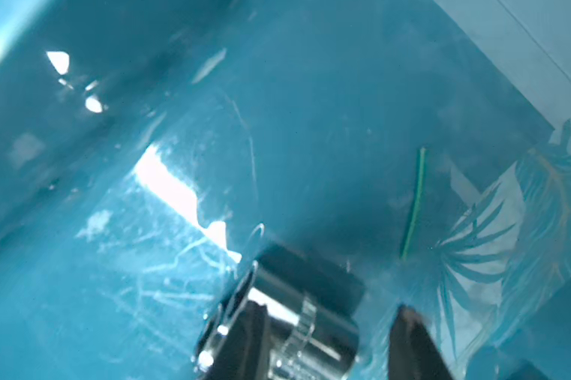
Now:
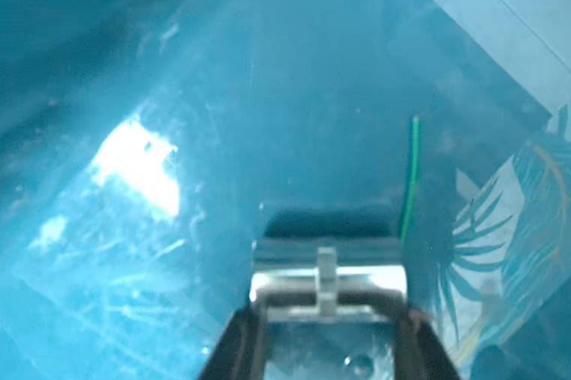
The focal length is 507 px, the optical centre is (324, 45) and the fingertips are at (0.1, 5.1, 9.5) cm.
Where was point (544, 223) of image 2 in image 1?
[544, 235]
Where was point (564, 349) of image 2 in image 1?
[549, 351]
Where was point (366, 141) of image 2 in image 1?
[377, 156]
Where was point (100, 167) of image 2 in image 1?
[143, 170]
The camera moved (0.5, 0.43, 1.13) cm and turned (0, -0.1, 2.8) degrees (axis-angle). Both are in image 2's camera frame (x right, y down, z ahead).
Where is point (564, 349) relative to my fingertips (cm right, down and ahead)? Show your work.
Same point in image 1: (549, 351)
Lens distortion: small, but non-square pixels can throw off triangulation
Depth ≈ 10.0 cm
Right of the camera ≈ 4.8 cm
Down from the camera ≈ 5.6 cm
Offset = (right, down, depth) - fingertips = (4.8, 5.6, 10.0) - (0.1, 5.1, 9.5) = (4.7, 0.5, 0.5) cm
Is that point where the fingertips would close? maybe
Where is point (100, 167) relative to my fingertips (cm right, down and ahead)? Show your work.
Same point in image 1: (143, 170)
Lens distortion: small
Corrected for the turn = (143, 170) rotated by (0, 0.1, -2.8) degrees = (150, 179)
Shift in x = 150 - 100 = 50 px
Pixels from centre = 150 - 324 = -174 px
Depth = (focal length * move right - pixels from centre * move ahead) / shift = (507 * 0.5 - (-174) * 1.13) / 50 = (253.5 - (-196.62)) / 50 = 450.12 / 50 = 9.0 cm
Right of the camera ≈ -4.0 cm
Down from the camera ≈ 2.0 cm
Offset = (right, down, depth) - fingertips = (-4.0, 2.0, 9.0) - (0.1, 5.1, 9.5) = (-4.1, -3.1, -0.5) cm
Is that point where the fingertips would close? no
